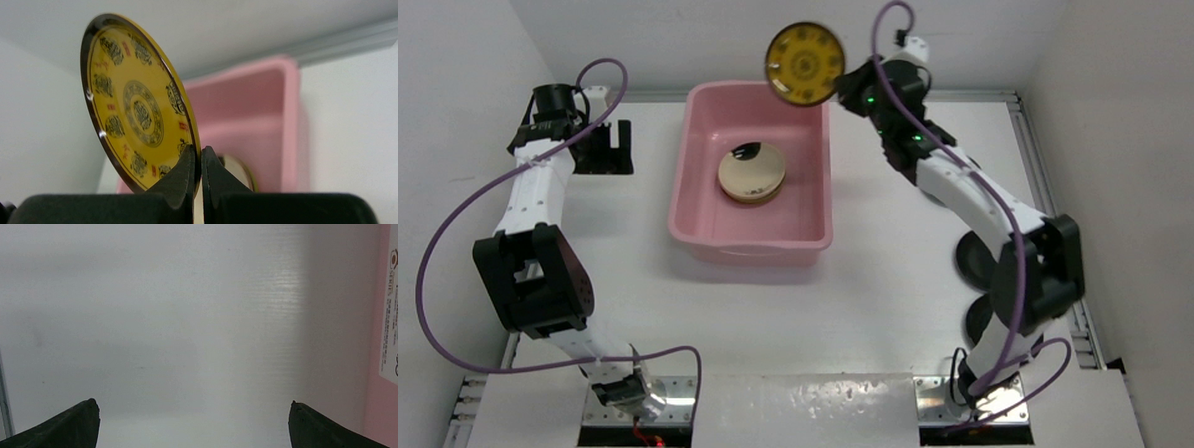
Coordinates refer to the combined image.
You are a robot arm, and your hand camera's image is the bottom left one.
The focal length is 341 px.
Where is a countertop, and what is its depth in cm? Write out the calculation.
Pixel: (189, 331)
Edge pixels: (3, 367), (367, 367)
Size in the image = 367 - 3 = 364 px
True size ≈ 33.1 cm
Depth = focal length × true size / size in the image = 341 × 33.1 / 364 = 31.0 cm
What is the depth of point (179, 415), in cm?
31.8
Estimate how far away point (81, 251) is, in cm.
28.5
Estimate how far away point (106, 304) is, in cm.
29.5
